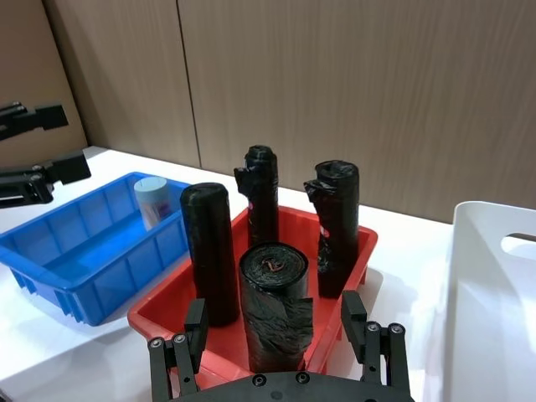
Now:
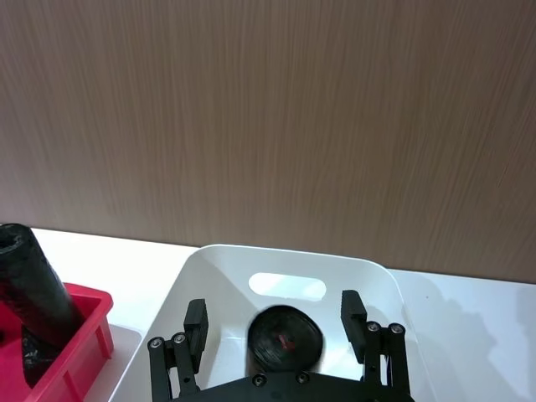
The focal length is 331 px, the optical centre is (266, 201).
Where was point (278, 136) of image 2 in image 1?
[533, 113]
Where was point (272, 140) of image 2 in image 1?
[524, 117]
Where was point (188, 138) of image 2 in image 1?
[431, 114]
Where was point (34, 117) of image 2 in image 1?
[296, 93]
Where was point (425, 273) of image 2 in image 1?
out of view
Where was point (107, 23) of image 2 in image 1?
[383, 14]
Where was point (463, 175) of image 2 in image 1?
out of view
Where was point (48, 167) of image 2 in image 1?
[294, 135]
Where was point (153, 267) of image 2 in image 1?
[374, 226]
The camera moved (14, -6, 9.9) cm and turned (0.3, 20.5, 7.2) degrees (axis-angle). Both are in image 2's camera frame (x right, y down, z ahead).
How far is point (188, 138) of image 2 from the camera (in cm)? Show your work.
Same point in image 1: (431, 114)
Lens distortion: small
Corrected for the turn = (431, 114) rotated by (-0.3, -20.5, -7.2) degrees = (290, 113)
Shift in x = 290 − 188 = 102 px
Pixels from centre = 290 − 266 = 24 px
Depth = (focal length × move right − pixels from centre × move ahead) ÷ shift = (331 × 14 − 24 × 9.9) ÷ 102 = (4634 − 237.6) ÷ 102 = 4396.4 ÷ 102 = 43.1 cm
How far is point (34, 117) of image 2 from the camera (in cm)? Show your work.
Same point in image 1: (296, 93)
Lens distortion: small
Corrected for the turn = (296, 93) rotated by (-0.3, -20.5, -7.2) degrees = (161, 95)
Shift in x = 161 − 34 = 127 px
Pixels from centre = 161 − 266 = -105 px
Depth = (focal length × move right − pixels from centre × move ahead) ÷ shift = (331 × 14 − (-105) × 9.9) ÷ 127 = (4634 − (-1039.5)) ÷ 127 = 5673.5 ÷ 127 = 44.7 cm
